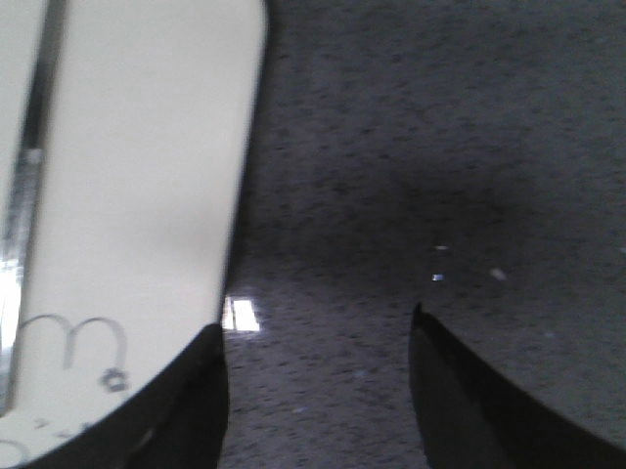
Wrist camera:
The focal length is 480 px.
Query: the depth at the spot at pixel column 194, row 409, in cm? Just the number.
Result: 8.5
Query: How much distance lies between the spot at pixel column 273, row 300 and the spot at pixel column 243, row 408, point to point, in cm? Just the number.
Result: 5.2
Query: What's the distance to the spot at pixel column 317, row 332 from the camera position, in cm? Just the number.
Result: 22.2
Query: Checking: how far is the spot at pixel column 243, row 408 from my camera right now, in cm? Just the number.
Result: 22.2
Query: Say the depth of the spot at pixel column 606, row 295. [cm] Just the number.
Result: 23.1
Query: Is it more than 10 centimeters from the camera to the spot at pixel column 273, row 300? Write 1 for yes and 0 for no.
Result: 1
